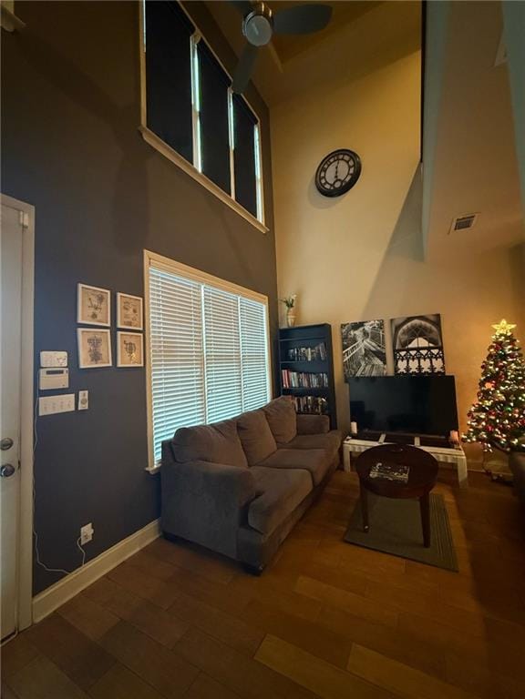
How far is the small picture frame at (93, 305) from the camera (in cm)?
206.8
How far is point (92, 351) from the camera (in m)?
2.053
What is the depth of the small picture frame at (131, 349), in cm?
231.2
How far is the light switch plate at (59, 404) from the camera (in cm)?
182.5
